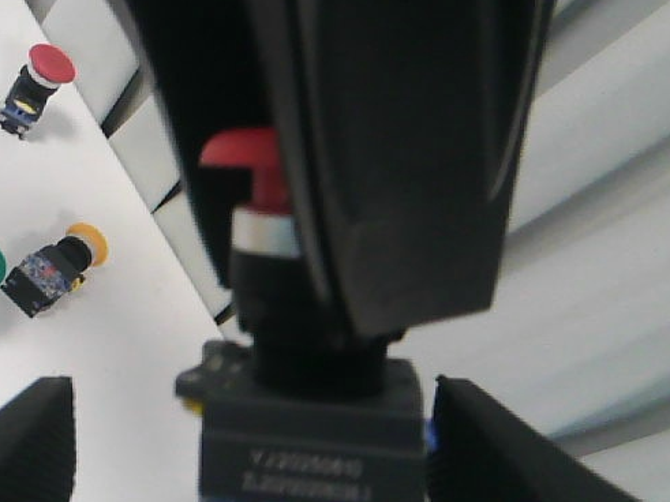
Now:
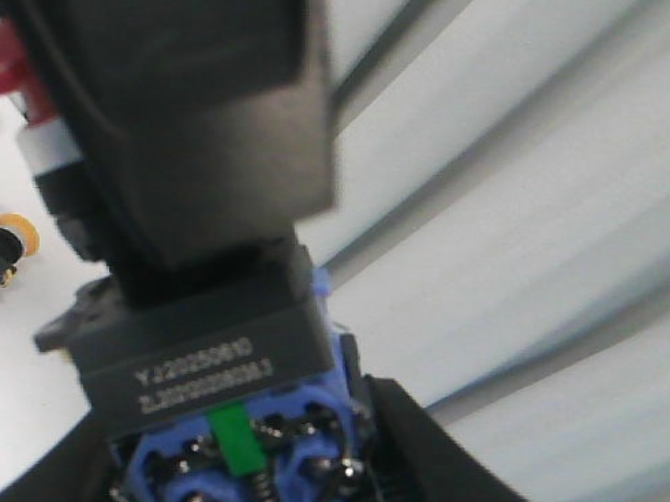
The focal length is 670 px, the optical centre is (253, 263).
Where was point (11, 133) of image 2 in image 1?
[89, 145]
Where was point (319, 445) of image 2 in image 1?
moved
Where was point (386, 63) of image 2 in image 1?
hidden
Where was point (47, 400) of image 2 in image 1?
[98, 410]
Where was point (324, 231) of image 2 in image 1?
hidden
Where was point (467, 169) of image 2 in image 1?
[539, 238]
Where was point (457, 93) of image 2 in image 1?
[543, 164]
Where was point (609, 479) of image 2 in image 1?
out of view
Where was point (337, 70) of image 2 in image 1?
hidden
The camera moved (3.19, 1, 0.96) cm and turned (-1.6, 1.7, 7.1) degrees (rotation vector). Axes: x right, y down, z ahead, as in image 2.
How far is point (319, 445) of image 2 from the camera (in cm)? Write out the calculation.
Same point in image 1: it moved, so can't triangulate
Estimated depth ≈ 8.8 cm
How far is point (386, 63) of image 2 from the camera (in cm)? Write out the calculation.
Same point in image 1: hidden, so can't triangulate
Estimated depth ≈ 45.5 cm
